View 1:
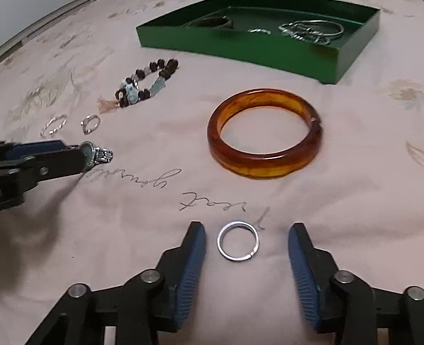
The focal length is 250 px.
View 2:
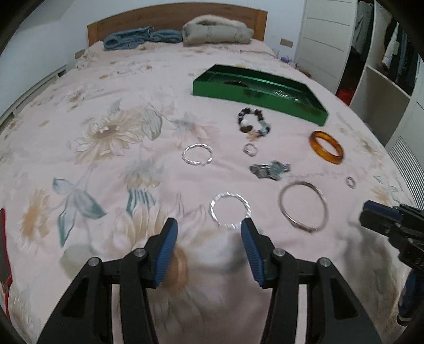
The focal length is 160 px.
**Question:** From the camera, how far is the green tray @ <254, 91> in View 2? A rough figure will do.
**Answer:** 28cm

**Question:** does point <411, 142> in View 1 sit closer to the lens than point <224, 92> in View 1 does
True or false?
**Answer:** True

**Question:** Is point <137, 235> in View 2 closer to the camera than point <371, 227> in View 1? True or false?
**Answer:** False

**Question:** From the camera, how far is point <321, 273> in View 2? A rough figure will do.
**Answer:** 5cm

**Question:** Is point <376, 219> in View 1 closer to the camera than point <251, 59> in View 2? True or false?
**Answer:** True

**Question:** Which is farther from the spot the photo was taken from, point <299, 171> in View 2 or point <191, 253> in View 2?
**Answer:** Point <299, 171> in View 2

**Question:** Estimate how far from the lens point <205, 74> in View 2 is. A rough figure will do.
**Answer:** 36cm

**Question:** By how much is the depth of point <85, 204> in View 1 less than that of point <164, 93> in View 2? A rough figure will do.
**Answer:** 16cm

